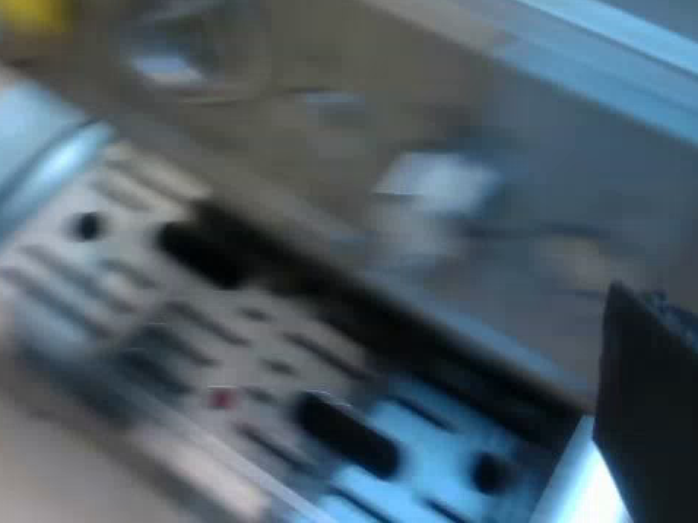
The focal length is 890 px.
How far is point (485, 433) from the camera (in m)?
0.38
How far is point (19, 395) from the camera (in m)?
0.42
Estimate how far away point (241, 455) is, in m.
0.37
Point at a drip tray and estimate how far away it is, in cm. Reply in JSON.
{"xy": [216, 368], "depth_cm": 39.6}
